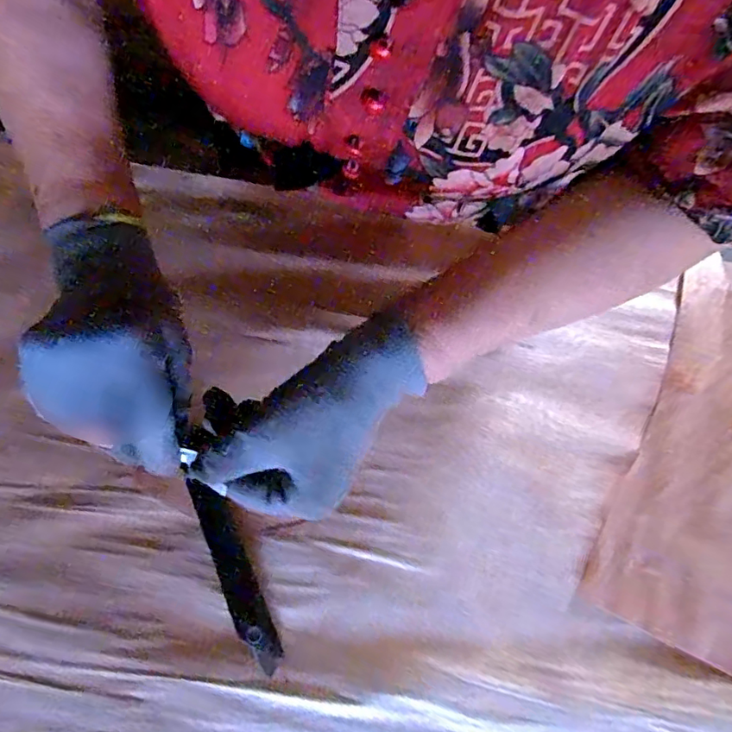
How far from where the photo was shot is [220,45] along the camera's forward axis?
0.236 m

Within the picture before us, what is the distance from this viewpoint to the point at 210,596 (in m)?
0.348

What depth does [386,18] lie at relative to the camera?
0.669 feet

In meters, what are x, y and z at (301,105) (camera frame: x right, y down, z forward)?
(-0.033, -0.126, 0.250)

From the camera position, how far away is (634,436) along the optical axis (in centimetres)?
43.1

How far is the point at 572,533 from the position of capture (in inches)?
16.02

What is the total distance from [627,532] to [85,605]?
388 mm

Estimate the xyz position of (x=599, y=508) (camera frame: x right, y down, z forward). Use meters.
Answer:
(0.166, 0.104, 0.415)

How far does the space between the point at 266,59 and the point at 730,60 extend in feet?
0.596

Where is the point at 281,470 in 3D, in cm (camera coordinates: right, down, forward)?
(-4.2, 5.1, 25.2)

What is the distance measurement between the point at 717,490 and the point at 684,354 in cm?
10.4

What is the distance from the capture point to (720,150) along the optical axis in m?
0.249

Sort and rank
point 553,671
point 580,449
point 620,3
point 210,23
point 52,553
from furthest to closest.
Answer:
point 580,449
point 553,671
point 52,553
point 210,23
point 620,3

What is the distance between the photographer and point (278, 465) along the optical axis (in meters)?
0.251

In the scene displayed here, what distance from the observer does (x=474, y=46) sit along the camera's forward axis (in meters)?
0.206

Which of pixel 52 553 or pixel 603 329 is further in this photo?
pixel 603 329

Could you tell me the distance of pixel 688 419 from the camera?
0.435 meters

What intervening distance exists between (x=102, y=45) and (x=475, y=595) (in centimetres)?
43.1

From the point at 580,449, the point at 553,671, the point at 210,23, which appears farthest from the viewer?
the point at 580,449

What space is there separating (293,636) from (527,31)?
35.8 centimetres

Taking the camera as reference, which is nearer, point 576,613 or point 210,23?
point 210,23

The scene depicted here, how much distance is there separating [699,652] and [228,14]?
474 mm

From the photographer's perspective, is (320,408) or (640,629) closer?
(320,408)
